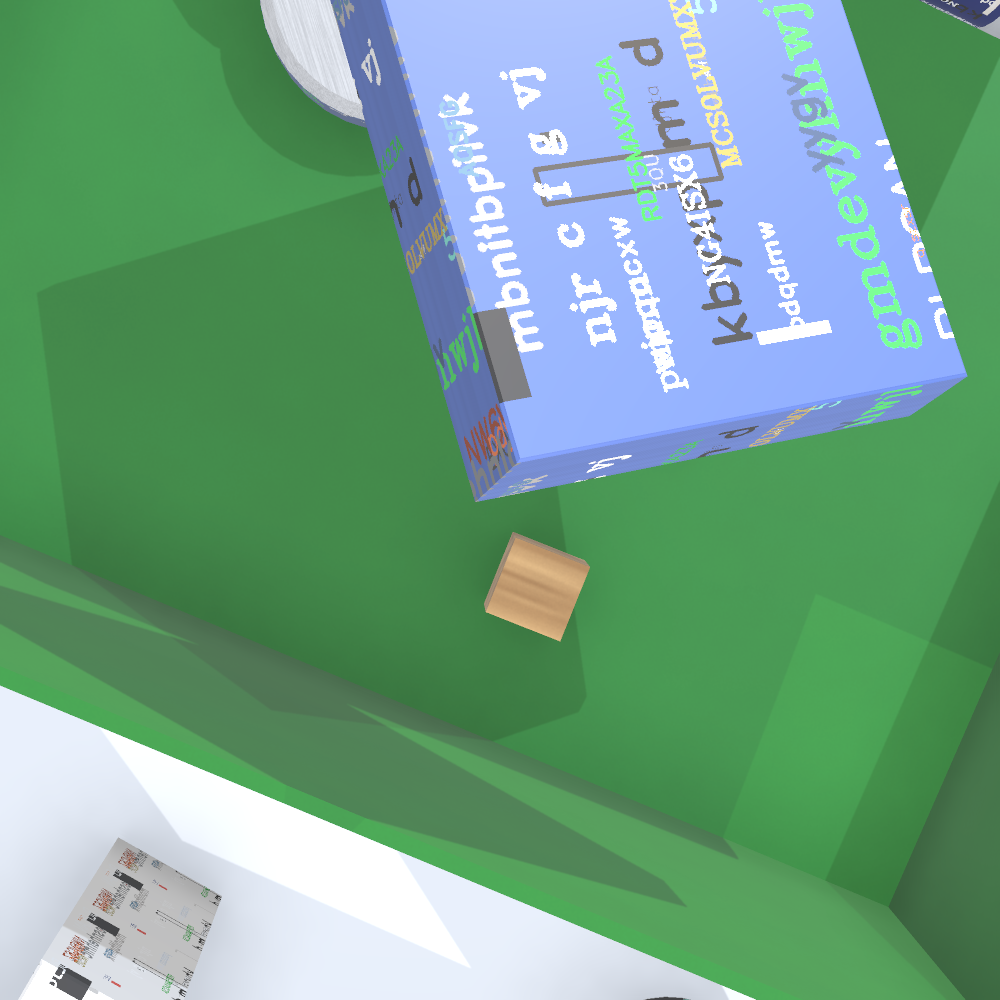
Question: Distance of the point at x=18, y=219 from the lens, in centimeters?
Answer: 80.7 cm.

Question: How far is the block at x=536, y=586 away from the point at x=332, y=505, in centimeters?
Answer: 7.5 cm.

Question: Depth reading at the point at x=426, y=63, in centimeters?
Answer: 59.2 cm.

